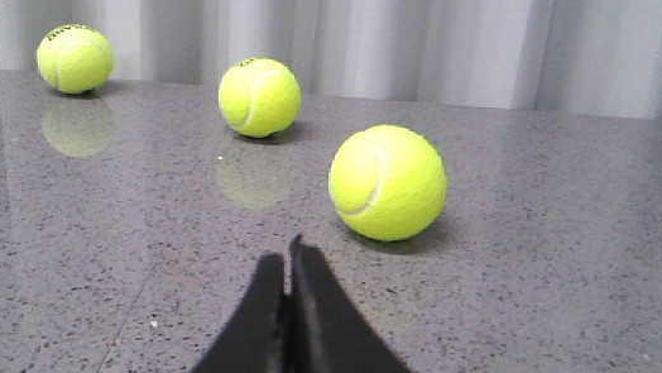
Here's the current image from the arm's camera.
**Question:** How broad is the tennis ball seen at 387,172? Reply in plain English.
**Answer:** Best guess: 65 mm.

**Question:** How far is the tennis ball seen at 387,172 from me, looking through this camera? Reply in plain English.
**Answer:** 337 mm from the camera.

